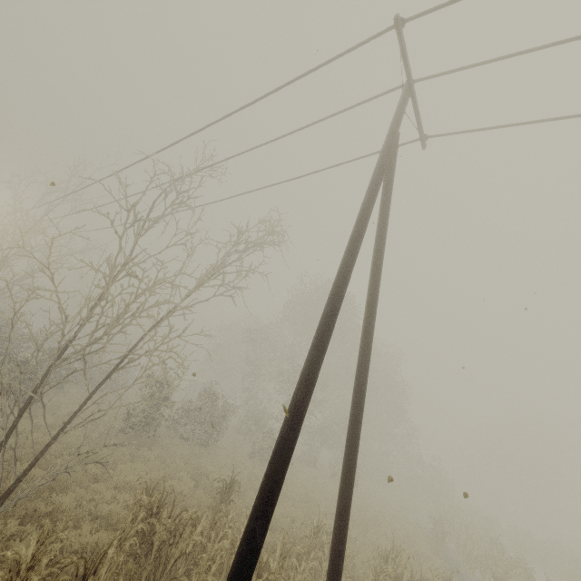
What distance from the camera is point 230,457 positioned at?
1925 cm

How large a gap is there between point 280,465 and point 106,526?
7660mm

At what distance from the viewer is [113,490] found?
978cm

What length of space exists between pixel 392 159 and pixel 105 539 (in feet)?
35.6

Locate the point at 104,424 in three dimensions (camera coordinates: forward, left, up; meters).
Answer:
(15.24, 9.74, -7.03)

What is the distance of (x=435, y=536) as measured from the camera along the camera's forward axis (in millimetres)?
16797

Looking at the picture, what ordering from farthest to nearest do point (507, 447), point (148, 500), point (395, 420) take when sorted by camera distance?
1. point (507, 447)
2. point (395, 420)
3. point (148, 500)

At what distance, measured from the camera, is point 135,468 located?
1195cm

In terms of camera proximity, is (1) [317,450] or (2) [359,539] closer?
(2) [359,539]

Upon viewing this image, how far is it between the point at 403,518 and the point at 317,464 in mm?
9183

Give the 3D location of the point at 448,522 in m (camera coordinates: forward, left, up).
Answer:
(20.16, -10.93, -16.09)

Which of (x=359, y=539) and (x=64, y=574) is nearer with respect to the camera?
(x=64, y=574)

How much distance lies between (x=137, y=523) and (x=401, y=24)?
12.4 metres

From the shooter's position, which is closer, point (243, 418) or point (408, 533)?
point (408, 533)

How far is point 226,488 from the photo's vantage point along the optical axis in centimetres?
1029

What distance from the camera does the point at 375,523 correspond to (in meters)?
16.4

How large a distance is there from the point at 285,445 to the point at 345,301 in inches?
1126

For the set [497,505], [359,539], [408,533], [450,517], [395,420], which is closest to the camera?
[359,539]

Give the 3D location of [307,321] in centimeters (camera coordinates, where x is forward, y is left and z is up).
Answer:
(2950, -171, -318)

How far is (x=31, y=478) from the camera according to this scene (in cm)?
887

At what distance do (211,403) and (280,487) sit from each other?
18.5 metres

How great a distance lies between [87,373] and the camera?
955 inches
